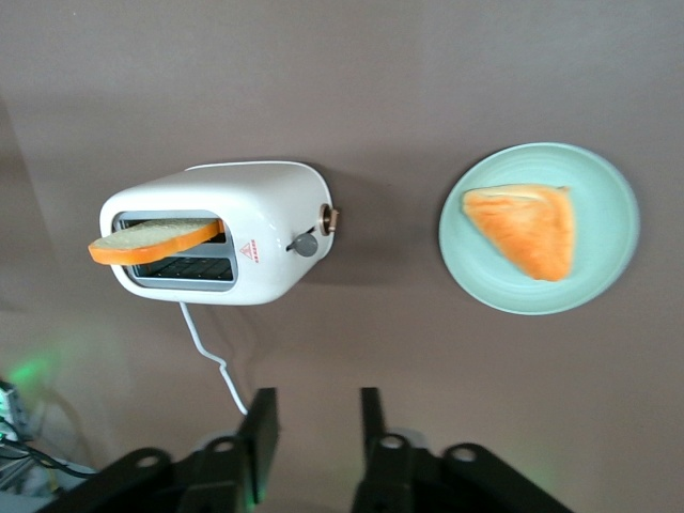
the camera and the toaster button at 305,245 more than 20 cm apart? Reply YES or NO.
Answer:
YES
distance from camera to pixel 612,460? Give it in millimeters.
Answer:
542 mm
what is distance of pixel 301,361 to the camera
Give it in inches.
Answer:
25.0 in
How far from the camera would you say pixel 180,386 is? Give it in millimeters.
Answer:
736 mm
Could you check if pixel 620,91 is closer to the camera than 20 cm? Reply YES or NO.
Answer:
NO
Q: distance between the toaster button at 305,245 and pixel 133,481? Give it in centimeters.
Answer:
31.9 cm
